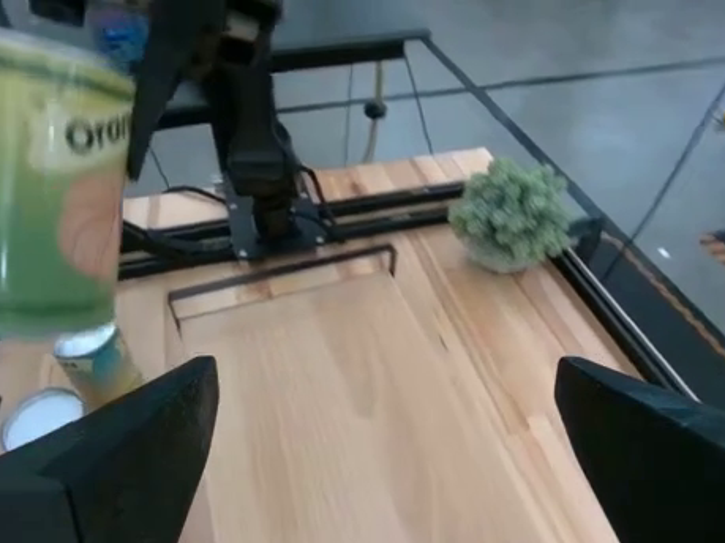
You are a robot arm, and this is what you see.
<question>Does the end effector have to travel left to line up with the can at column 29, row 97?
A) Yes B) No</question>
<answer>A</answer>
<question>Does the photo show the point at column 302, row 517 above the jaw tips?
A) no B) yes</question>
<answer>A</answer>
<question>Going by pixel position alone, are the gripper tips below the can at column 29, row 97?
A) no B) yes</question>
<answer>B</answer>
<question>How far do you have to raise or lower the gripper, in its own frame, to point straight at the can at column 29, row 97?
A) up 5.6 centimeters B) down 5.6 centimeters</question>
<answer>A</answer>
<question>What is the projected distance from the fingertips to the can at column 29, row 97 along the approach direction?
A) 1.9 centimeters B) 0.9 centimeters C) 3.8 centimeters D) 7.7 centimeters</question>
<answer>D</answer>
